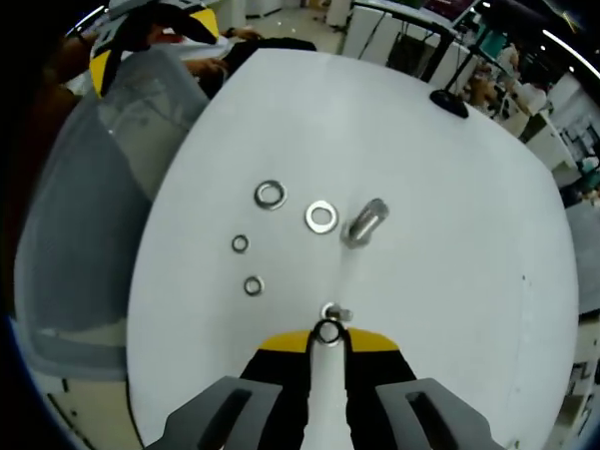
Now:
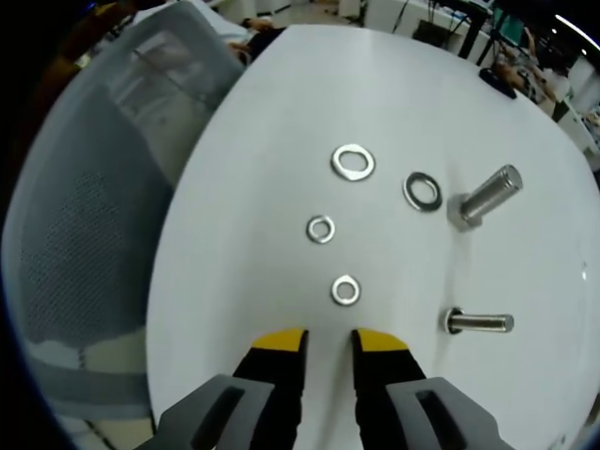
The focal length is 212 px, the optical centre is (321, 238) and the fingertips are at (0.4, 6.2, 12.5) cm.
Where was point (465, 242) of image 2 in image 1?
[356, 258]
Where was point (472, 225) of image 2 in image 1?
[360, 243]
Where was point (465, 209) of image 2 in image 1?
[353, 230]
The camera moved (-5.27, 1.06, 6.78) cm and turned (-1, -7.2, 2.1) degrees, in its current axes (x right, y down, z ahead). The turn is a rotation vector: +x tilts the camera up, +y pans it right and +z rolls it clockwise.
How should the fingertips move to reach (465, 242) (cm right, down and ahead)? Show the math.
Same point in image 1: (356, 258)
Lens distortion: too large to triangulate
Depth by eye ≈ 14.1 cm
Right of the camera ≈ 11.5 cm
Down from the camera ≈ 0.4 cm
From the fingertips = (right, down, depth) - fingertips = (11.5, 0.4, 14.1) - (0.4, 6.2, 12.5) = (11.1, -5.8, 1.6) cm
Between the fingers? no
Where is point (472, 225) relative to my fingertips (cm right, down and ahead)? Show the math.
Same point in image 1: (360, 243)
Lens distortion: too large to triangulate
Depth by eye ≈ 13.6 cm
Right of the camera ≈ 11.9 cm
Down from the camera ≈ -1.0 cm
From the fingertips = (right, down, depth) - fingertips = (11.9, -1.0, 13.6) - (0.4, 6.2, 12.5) = (11.5, -7.2, 1.1) cm
Between the fingers? no
